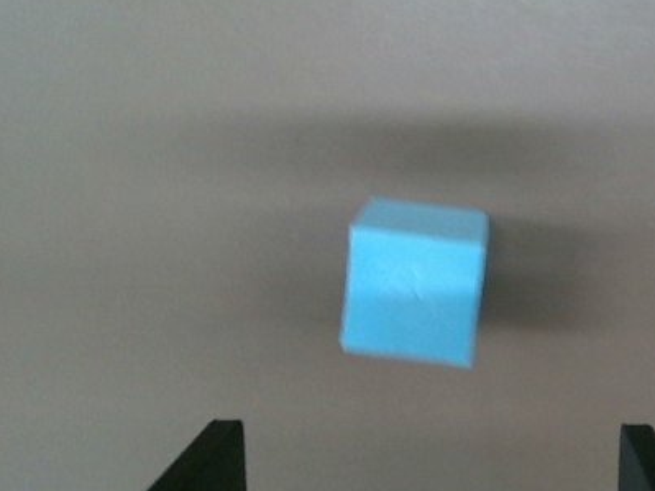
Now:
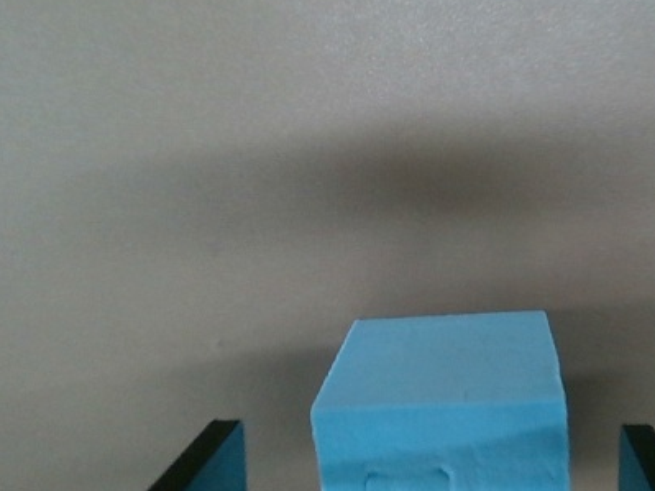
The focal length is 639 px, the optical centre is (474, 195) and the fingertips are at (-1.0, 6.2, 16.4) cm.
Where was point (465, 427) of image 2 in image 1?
[427, 252]
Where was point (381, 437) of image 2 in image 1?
[389, 244]
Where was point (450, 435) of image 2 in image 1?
[419, 255]
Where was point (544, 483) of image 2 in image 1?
[465, 290]
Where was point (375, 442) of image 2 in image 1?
[385, 246]
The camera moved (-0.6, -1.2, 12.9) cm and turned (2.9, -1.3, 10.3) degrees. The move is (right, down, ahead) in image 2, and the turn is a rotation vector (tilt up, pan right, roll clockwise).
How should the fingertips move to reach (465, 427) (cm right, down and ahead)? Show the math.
Match in image 1: (427, 252)
Lens distortion: small
With the camera's turn undone = (427, 252) rotated by (-2.9, 1.3, -10.3) degrees = (455, 291)
Parallax in y = 291 − 427 = -136 px
Pixels from centre = 291 − 195 = 96 px
Depth = (focal length × move down − pixels from centre × move ahead) / parallax = (639 × (-1.2) − 96 × 12.9) / (-136) = (-766.8 − 1238.4) / (-136) = -2005.2 / (-136) = 14.7 cm
Right of the camera = (x − centre x) × depth / focal length = (465 − 474) × 14.7 / 639 = -0.2 cm
Down from the camera = (y − centre y) × depth / focal length = (427 − 195) × 14.7 / 639 = 5.3 cm
From the fingertips = (right, down, depth) − fingertips = (-0.2, 5.3, 14.7) − (-1.0, 6.2, 16.4) = (0.8, -0.9, -1.7) cm
Would closing now pinch that exact spot? yes
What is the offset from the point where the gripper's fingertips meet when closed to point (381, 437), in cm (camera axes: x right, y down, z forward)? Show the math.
Match in image 1: (389, 244)
Lens distortion: small
With the camera's turn undone = (389, 244) rotated by (-2.9, 1.3, -10.3) degrees = (416, 290)
Parallax in y = 290 − 437 = -147 px
Pixels from centre = 290 − 195 = 95 px
Depth = (focal length × move down − pixels from centre × move ahead) / parallax = (639 × (-1.2) − 95 × 12.9) / (-147) = (-766.8 − 1225.5) / (-147) = -1992.3 / (-147) = 13.6 cm
Right of the camera = (x − centre x) × depth / focal length = (381 − 474) × 13.6 / 639 = -2.0 cm
Down from the camera = (y − centre y) × depth / focal length = (437 − 195) × 13.6 / 639 = 5.2 cm
From the fingertips = (right, down, depth) − fingertips = (-2.0, 5.2, 13.6) − (-1.0, 6.2, 16.4) = (-1.0, -1.0, -2.8) cm
Would closing now pinch that exact spot? maybe
